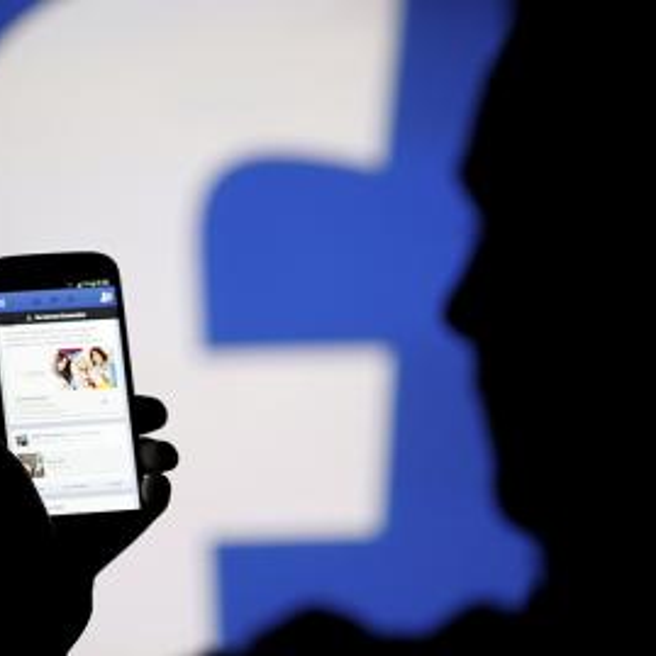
The smartphone at pixel <64, 379> sits 92.8cm from the camera.
The camera sees the spot at pixel <167, 240> at a depth of 108.9cm.
The distance between the lens and the spot at pixel <271, 293> is 109.2cm.
Straight-line distance, the smartphone at pixel <64, 379> to the spot at pixel <79, 293>: 4.3cm.
